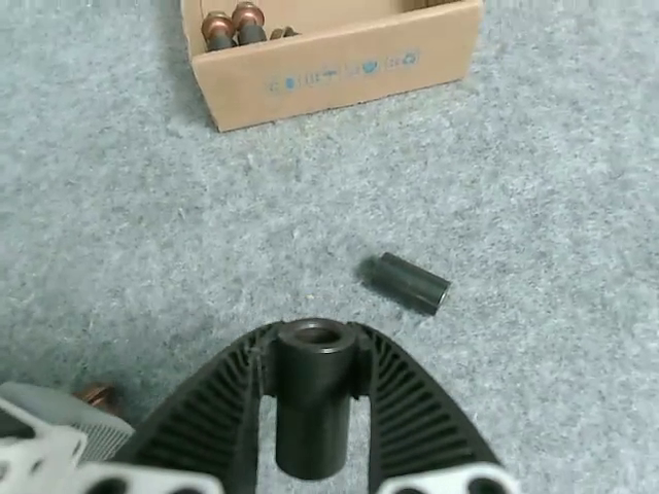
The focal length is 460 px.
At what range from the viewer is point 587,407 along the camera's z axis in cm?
19.5

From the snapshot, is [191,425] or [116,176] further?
[116,176]

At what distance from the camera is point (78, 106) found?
288 millimetres

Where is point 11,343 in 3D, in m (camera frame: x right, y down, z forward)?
(-0.155, 0.045, 0.219)

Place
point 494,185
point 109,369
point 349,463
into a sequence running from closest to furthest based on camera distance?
1. point 349,463
2. point 109,369
3. point 494,185

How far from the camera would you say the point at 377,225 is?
0.240m

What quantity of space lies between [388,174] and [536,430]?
142 mm

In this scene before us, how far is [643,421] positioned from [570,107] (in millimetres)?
173

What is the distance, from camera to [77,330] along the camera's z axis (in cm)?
22.0

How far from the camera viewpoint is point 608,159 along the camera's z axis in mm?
253

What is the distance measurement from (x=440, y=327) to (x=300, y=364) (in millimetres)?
117

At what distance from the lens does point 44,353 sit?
216 millimetres

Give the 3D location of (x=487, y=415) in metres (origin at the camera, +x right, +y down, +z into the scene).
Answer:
(0.061, 0.071, 0.195)

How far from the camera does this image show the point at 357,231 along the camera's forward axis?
0.784 feet

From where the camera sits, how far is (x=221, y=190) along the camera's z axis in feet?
0.833

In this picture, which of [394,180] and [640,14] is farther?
[640,14]

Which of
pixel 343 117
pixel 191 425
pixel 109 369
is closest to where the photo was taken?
pixel 191 425

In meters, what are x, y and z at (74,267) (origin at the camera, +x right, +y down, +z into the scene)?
(-0.135, 0.010, 0.236)

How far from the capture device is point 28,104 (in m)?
0.291

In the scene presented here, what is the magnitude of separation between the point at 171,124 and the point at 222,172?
0.051m

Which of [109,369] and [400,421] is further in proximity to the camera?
[109,369]

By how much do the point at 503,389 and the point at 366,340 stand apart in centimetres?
10.9

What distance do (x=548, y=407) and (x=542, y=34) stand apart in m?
0.233
